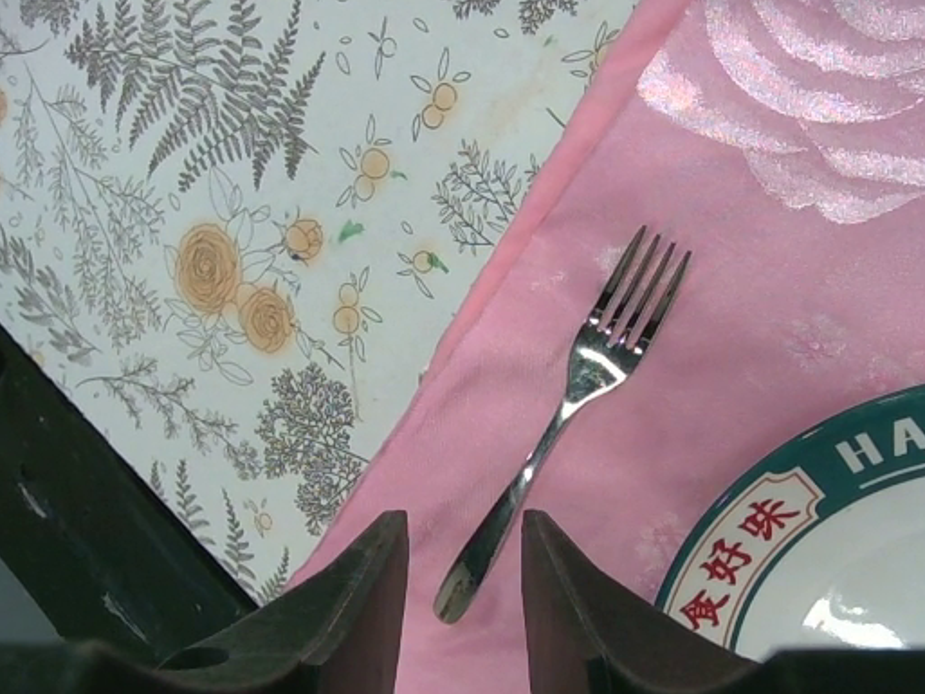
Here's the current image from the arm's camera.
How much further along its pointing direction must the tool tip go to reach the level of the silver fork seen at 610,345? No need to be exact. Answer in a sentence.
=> The forward distance from the fingertips along the gripper's pointing direction to the silver fork seen at 610,345 is 0.09 m.
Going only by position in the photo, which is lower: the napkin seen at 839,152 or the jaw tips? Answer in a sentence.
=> In the photo, the jaw tips appear lower than the napkin seen at 839,152.
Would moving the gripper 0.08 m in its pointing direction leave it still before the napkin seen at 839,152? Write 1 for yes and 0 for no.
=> 1
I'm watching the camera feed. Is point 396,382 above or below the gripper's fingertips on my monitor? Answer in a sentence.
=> In the photo, point 396,382 is above the gripper's fingertips.
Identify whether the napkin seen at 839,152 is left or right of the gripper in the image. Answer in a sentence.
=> In the photo, the napkin seen at 839,152 is found to the right of the gripper.
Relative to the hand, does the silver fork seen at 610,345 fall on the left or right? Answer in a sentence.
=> The side of the gripper that the silver fork seen at 610,345 is on is the right.
